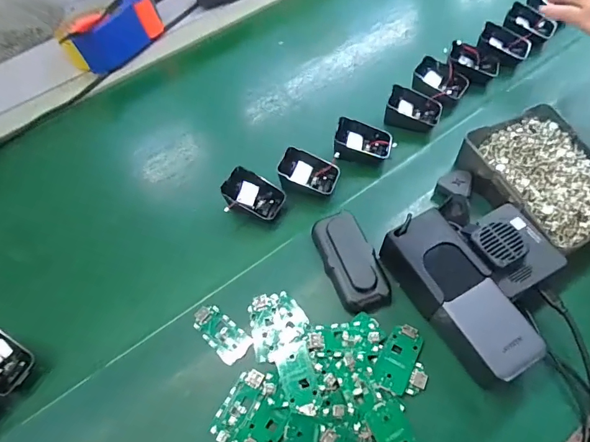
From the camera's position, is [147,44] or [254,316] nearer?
[254,316]

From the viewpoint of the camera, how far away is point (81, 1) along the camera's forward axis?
2.870ft

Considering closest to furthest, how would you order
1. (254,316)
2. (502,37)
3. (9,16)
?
(254,316), (502,37), (9,16)

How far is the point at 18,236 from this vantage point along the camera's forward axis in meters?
0.705

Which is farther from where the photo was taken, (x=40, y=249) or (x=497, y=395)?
(x=40, y=249)

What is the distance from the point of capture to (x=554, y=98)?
0.567 metres

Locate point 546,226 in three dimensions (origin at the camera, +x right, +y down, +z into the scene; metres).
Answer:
(0.253, 0.005, 0.420)

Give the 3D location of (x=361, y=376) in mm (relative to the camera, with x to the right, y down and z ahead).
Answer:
(59, 138, 370)

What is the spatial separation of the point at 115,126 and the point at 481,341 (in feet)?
2.267

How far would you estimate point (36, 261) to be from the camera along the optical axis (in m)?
0.712

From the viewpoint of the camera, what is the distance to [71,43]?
630 mm

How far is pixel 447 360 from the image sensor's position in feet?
1.258

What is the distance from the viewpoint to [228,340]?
40.5 cm

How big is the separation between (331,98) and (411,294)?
319mm

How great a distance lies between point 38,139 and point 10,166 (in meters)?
0.064

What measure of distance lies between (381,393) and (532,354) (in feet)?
0.416

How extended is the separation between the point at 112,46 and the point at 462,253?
62.6cm

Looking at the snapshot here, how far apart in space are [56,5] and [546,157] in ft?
2.898

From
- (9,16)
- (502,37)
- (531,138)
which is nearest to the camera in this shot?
(531,138)

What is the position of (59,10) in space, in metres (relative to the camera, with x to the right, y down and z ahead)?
(-0.456, -0.409, 0.810)

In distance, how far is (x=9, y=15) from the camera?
2.267 feet

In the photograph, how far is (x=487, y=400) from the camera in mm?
364

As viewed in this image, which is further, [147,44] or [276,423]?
[147,44]
